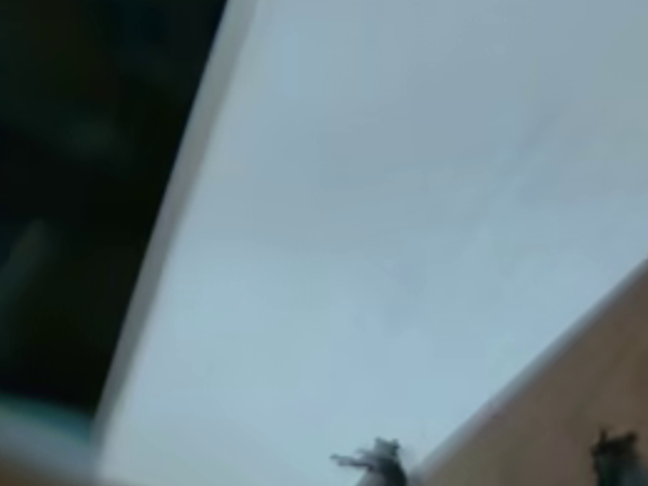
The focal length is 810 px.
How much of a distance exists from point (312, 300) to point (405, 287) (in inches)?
3.76

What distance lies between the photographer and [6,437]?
3.960ft

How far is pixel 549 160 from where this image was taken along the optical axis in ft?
1.91

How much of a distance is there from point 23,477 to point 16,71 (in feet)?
1.84

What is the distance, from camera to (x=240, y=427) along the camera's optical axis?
992 mm

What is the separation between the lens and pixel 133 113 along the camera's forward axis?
119.8 cm

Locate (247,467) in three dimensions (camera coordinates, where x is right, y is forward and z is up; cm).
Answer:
(-8.9, 106.4, -28.3)

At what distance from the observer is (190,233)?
0.76 meters

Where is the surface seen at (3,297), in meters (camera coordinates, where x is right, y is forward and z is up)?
(-0.456, 1.293, -0.079)

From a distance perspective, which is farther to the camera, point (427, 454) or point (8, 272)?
point (8, 272)

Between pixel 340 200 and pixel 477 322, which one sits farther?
pixel 477 322

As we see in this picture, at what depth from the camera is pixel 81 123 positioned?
1232mm

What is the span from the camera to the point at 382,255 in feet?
2.32

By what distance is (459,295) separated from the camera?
2.350ft

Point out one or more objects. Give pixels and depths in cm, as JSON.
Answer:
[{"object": "white wall", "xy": [639, 6], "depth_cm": 47.6}]

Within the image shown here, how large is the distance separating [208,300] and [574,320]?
0.35 metres

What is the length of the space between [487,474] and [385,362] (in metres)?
0.15
